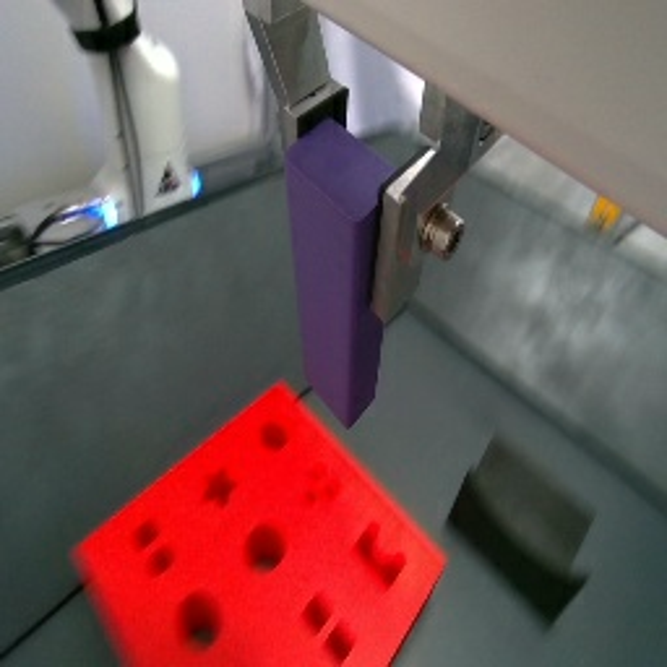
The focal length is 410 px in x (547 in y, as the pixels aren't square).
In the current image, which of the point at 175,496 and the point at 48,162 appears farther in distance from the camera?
the point at 48,162

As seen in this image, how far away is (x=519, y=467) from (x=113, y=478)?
44.2cm

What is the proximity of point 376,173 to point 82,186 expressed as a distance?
0.894 meters

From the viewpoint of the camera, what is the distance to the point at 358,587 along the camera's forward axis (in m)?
0.350

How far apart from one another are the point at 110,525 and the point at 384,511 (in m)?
0.249

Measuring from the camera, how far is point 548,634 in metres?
0.395

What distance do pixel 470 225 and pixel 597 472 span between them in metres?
0.325

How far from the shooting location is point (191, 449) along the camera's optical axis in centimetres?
44.2

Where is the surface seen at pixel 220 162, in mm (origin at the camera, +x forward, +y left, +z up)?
(996, 258, 319)

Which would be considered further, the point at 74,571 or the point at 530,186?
the point at 530,186

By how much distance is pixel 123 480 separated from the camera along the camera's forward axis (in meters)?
0.397

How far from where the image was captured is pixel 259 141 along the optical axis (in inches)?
44.93

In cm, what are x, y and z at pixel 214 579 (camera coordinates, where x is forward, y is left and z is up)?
(34.0, 9.3, -15.3)

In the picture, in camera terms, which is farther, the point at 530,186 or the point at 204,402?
the point at 530,186

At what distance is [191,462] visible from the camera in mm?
402

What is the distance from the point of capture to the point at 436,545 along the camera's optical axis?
438 millimetres

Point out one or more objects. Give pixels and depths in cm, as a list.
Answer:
- red board (264,535): 38.3 cm

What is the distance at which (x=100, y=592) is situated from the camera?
0.322 m
